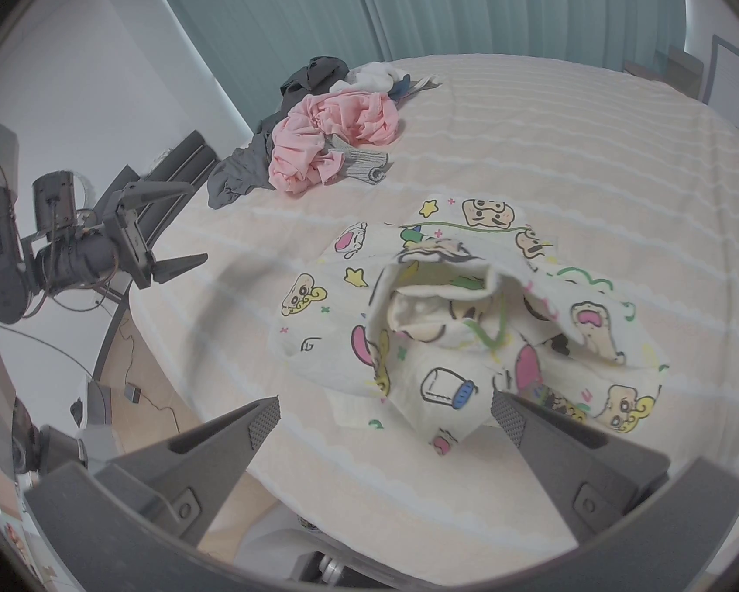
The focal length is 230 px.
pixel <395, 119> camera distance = 34.8 cm.
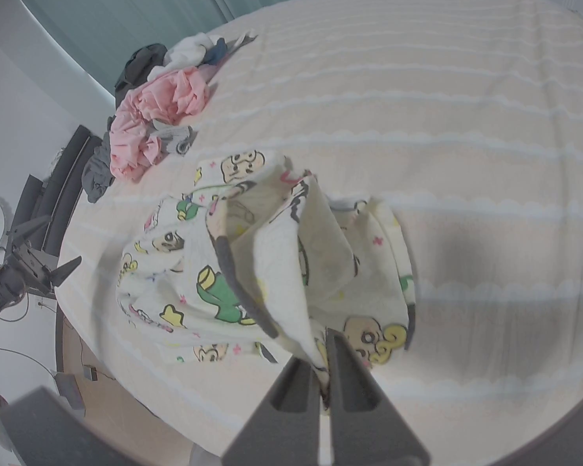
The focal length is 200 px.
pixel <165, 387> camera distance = 19.5 cm.
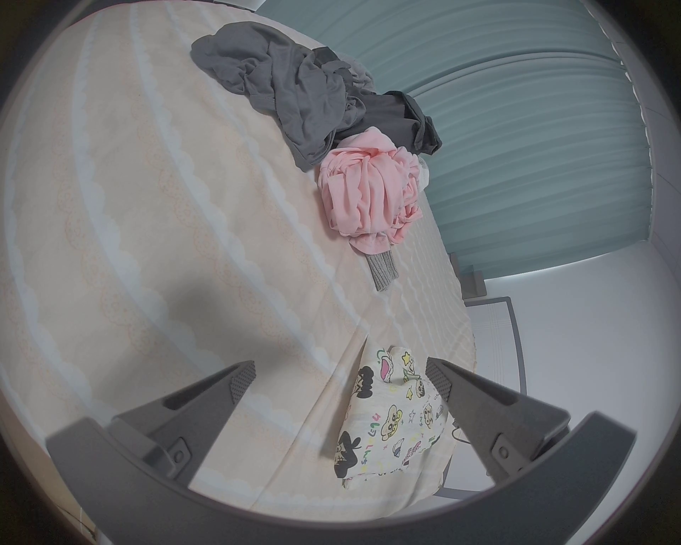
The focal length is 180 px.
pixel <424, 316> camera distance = 51.0 cm.
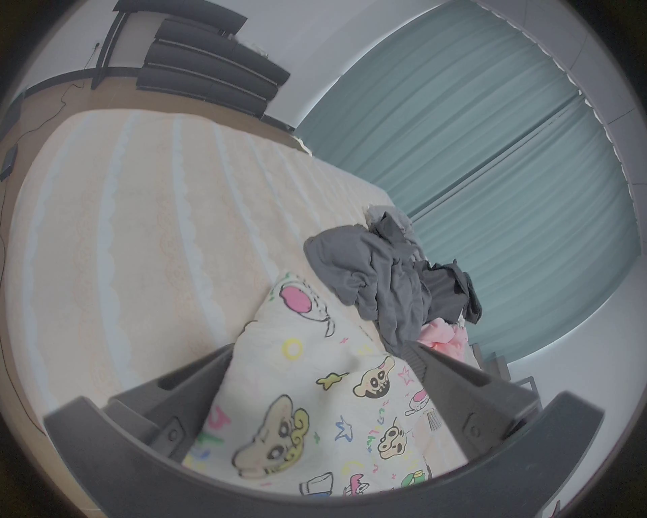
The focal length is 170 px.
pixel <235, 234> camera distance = 18.6 cm.
